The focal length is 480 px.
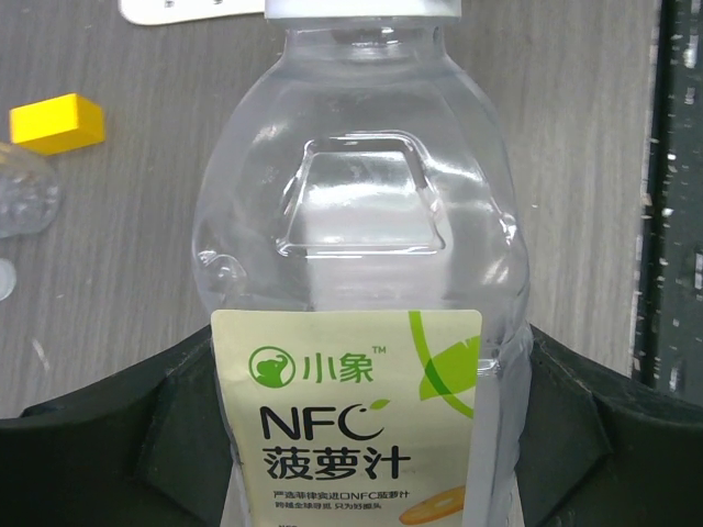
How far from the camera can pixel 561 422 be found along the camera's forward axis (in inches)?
3.54

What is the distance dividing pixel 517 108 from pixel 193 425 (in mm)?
251

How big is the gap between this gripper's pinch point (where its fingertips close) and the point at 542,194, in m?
0.166

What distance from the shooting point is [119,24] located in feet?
1.139

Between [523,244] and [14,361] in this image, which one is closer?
[523,244]

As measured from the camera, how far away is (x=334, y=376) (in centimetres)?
9.2

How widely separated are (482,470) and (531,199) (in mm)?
198

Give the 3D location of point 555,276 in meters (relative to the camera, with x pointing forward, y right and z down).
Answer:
(0.259, 0.115, 0.007)

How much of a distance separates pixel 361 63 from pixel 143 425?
7.4cm

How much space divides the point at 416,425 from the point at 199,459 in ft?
0.154

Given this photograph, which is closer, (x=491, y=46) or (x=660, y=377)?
(x=660, y=377)

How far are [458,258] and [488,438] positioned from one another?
4.3cm

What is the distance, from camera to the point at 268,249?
0.088 meters

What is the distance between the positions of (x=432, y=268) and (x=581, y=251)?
0.207 meters

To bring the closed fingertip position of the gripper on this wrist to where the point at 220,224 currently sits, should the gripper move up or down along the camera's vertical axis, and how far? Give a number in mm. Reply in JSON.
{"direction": "up", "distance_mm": 26}

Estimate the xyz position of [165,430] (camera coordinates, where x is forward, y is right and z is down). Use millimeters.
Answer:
(87, -33, 30)

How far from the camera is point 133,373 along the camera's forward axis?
96 mm

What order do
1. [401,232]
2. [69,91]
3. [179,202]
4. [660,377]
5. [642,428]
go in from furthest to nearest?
1. [69,91]
2. [179,202]
3. [660,377]
4. [401,232]
5. [642,428]

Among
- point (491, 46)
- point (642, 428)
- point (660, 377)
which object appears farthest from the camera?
point (491, 46)

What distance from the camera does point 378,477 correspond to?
0.101m

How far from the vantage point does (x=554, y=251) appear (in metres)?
0.261

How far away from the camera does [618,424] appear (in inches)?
2.71

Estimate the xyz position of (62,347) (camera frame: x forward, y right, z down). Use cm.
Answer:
(33.3, -19.6, 5.7)

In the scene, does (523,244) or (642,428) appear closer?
(642,428)

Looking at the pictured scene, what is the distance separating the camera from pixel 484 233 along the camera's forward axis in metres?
0.086

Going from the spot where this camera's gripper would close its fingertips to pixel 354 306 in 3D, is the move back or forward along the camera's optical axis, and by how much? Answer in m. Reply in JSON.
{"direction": "back", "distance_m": 0.062}

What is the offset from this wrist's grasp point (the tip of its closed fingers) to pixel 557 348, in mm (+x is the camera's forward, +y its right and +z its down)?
(-42, 42, 1)
